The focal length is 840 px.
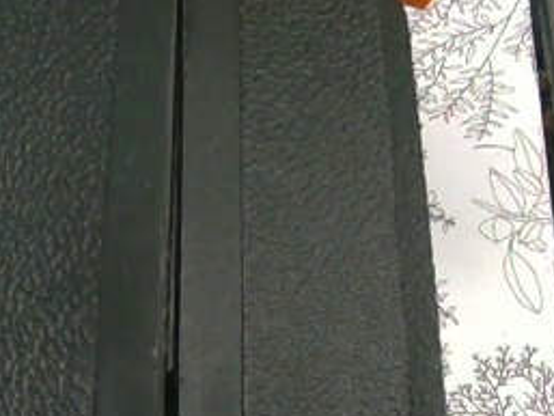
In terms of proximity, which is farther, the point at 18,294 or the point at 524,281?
the point at 524,281

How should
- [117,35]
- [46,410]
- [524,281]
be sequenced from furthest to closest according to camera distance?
1. [524,281]
2. [117,35]
3. [46,410]

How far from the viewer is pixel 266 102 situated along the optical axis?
4.31 inches

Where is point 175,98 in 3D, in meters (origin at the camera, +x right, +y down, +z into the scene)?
(-0.013, -0.014, 0.108)

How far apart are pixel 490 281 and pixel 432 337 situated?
15.5cm

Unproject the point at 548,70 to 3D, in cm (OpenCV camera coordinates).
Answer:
(9.1, -4.5, 30.1)

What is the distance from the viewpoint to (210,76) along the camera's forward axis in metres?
0.109

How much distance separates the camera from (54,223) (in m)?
0.099

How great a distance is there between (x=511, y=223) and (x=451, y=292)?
0.098 feet

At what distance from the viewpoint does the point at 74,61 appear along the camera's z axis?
0.110 metres

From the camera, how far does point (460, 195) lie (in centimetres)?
26.8

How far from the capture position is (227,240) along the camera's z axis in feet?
0.325

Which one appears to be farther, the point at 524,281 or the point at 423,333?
the point at 524,281

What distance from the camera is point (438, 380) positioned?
0.330 ft

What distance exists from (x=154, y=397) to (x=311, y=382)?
0.058ft

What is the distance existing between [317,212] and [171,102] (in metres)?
0.023

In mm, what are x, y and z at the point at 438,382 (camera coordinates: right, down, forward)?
(19, 21, 100)

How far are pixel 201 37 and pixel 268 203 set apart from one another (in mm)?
25

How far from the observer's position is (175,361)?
92 mm

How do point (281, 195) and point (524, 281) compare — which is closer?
point (281, 195)

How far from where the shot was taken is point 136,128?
104 mm

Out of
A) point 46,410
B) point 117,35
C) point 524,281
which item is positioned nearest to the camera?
point 46,410

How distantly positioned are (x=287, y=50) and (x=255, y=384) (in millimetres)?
46
